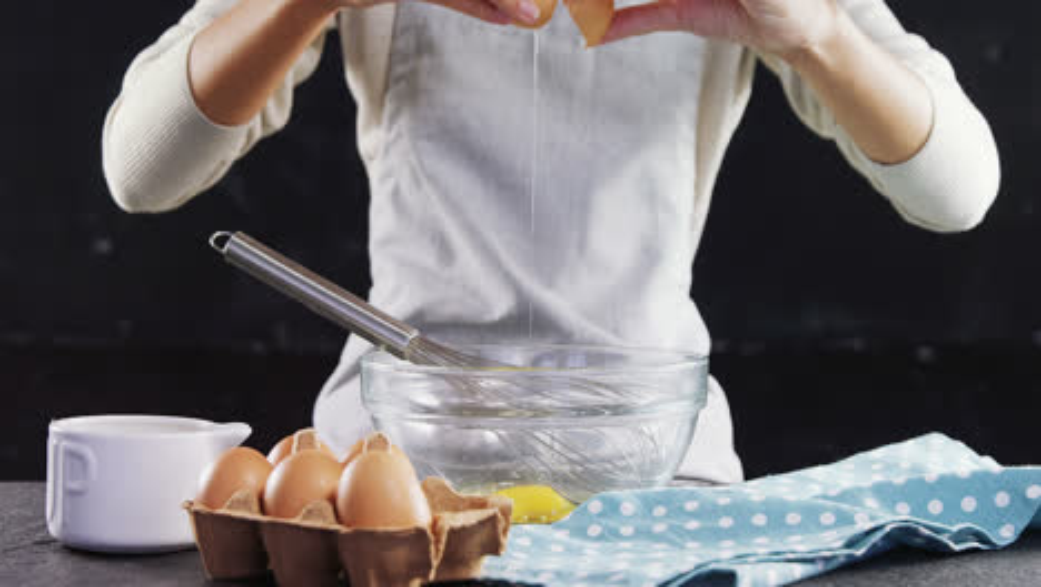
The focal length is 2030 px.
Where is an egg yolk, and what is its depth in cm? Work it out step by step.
Pixel: (537, 505)
Opposite edges: (497, 492), (572, 510)
Apparent size = sqrt((572 - 497)^2 + (510 - 492)^2) = 77 px
Actual size ≈ 4.9 cm
Distance = focal length * actual size / apparent size = 2030 * 4.9 / 77 = 129.2 cm
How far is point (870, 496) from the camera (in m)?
1.291
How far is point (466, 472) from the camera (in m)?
1.294
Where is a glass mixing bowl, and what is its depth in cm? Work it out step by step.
Pixel: (543, 416)
Opposite edges: (370, 412), (695, 416)
Apparent size = sqrt((695 - 370)^2 + (416 - 412)^2) = 325 px
Actual size ≈ 20.6 cm
Distance = focal length * actual size / apparent size = 2030 * 20.6 / 325 = 128.7 cm
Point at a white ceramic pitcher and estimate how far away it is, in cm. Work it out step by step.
Pixel: (130, 479)
Opposite edges: (47, 508), (250, 432)
Apparent size = sqrt((250 - 47)^2 + (508 - 432)^2) = 217 px
Actual size ≈ 12.6 cm
Distance = focal length * actual size / apparent size = 2030 * 12.6 / 217 = 117.9 cm
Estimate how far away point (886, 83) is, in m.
1.563
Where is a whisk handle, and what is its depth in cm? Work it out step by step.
Pixel: (314, 292)
Opposite edges: (212, 236), (408, 343)
Apparent size = sqrt((408 - 212)^2 + (343 - 236)^2) = 223 px
Actual size ≈ 13.9 cm
Distance = focal length * actual size / apparent size = 2030 * 13.9 / 223 = 126.5 cm
